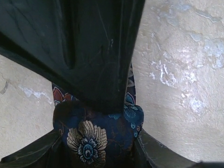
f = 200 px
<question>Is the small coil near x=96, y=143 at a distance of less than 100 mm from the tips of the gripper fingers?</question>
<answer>Yep.</answer>
